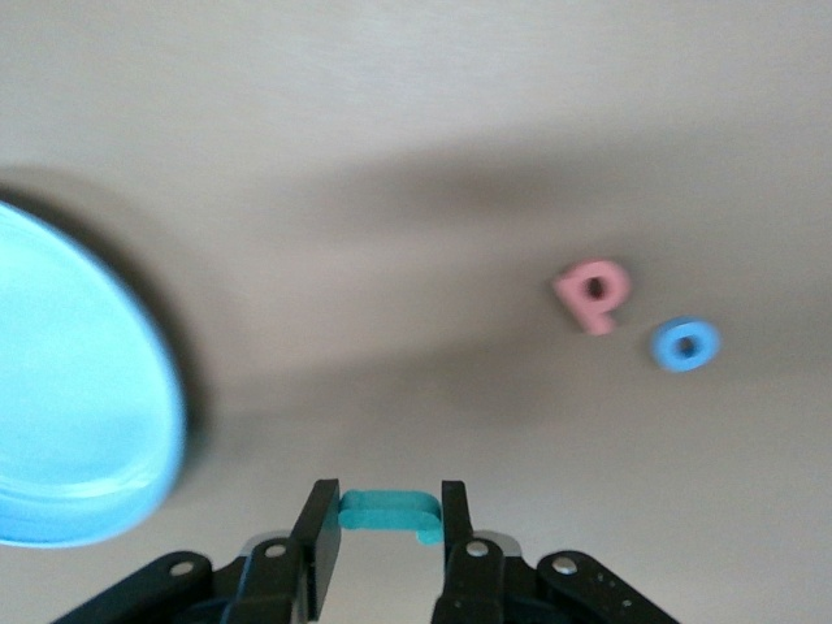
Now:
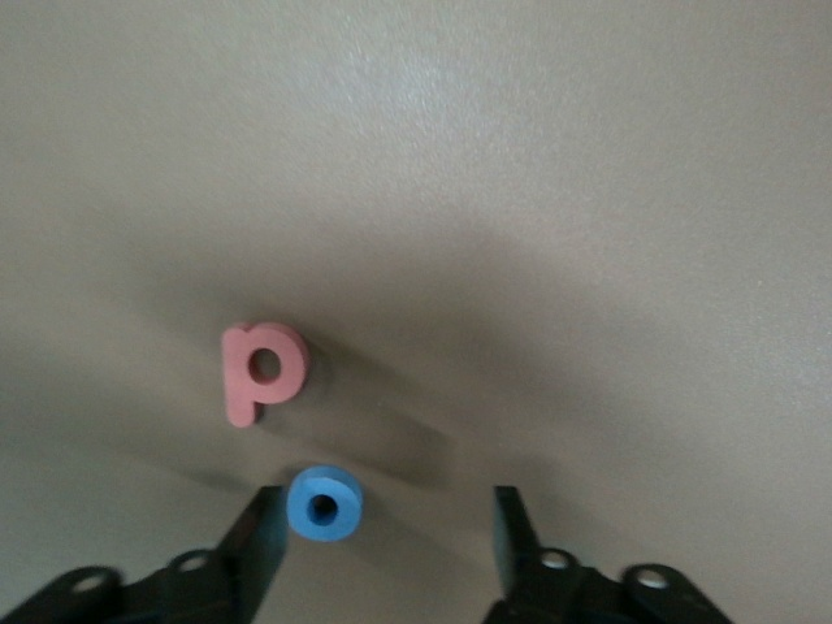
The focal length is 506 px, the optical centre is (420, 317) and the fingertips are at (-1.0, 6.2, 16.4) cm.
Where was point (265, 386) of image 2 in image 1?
[606, 298]
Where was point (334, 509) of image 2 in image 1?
[694, 344]
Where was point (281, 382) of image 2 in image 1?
[616, 292]
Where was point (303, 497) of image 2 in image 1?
[671, 347]
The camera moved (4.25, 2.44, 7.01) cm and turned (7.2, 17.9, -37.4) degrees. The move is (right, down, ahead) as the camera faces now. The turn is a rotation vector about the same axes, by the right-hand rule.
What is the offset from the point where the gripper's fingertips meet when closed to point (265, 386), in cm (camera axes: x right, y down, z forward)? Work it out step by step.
Same point in image 1: (606, 298)
Lens distortion: small
With the camera's turn undone = (606, 298) rotated by (-7.2, -17.9, 37.4) degrees = (407, 420)
Disparity in x = 407 - 265 = 142 px
Pixels from centre = 407 - 420 = -13 px
Depth = (focal length * move right - pixels from centre * move ahead) / disparity = (506 * 4.25 - (-13) * 7.01) / 142 = (2150.5 - (-91.13)) / 142 = 2241.63 / 142 = 15.8 cm
Right of the camera = (x - centre x) * depth / focal length = (265 - 420) * 15.8 / 506 = -4.8 cm
Down from the camera = (y - centre y) * depth / focal length = (386 - 317) * 15.8 / 506 = 2.2 cm
From the fingertips = (right, down, depth) - fingertips = (-4.8, 2.2, 15.8) - (-1.0, 6.2, 16.4) = (-3.8, -4.0, -0.6) cm
Between the fingers? no
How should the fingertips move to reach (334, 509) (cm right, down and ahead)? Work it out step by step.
Same point in image 1: (694, 344)
Lens distortion: small
With the camera's turn undone = (694, 344) rotated by (-7.2, -17.9, 37.4) degrees = (444, 503)
Disparity in x = 444 - 334 = 110 px
Pixels from centre = 444 - 420 = 24 px
Depth = (focal length * move right - pixels from centre * move ahead) / disparity = (506 * 4.25 - 24 * 7.01) / 110 = (2150.5 - 168.24) / 110 = 1982.26 / 110 = 18.0 cm
Right of the camera = (x - centre x) * depth / focal length = (334 - 420) * 18.0 / 506 = -3.1 cm
Down from the camera = (y - centre y) * depth / focal length = (509 - 317) * 18.0 / 506 = 6.8 cm
From the fingertips = (right, down, depth) - fingertips = (-3.1, 6.8, 18.0) - (-1.0, 6.2, 16.4) = (-2.1, 0.6, 1.6) cm
Between the fingers? no
